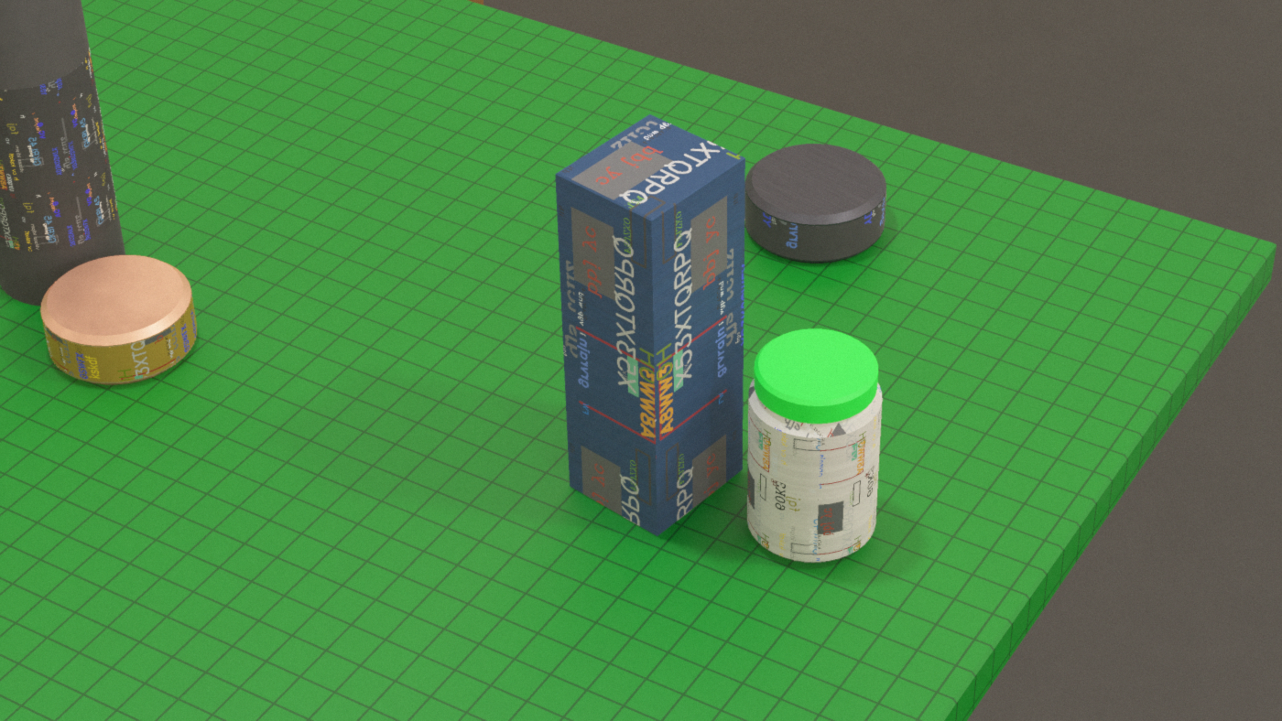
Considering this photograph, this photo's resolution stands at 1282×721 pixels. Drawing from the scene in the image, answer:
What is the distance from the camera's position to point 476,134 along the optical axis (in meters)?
1.638

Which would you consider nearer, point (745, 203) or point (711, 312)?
point (711, 312)

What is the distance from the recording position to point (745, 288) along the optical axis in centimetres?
150.2

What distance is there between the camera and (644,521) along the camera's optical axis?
1.333 meters

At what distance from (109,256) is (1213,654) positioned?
140.3 cm

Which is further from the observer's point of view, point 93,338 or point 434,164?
point 434,164

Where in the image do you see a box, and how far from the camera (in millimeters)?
[653,320], 1244 millimeters

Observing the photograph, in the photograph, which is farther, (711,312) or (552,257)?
(552,257)

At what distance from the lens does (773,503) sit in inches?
50.85

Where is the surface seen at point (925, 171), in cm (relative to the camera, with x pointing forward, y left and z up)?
(159.6, -17.8, 11.8)

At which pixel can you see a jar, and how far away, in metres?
[813, 446], 1.258 metres

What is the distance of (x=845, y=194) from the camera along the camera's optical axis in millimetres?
1516

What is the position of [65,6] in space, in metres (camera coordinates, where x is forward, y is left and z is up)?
(1.402, 0.317, 0.195)

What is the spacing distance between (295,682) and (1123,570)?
1518mm

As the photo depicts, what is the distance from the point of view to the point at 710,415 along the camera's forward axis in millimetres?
1323

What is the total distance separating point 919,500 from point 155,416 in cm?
42.6

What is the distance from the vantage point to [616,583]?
1.305 m

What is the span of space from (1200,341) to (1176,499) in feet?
4.203

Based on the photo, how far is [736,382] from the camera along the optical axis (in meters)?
1.330
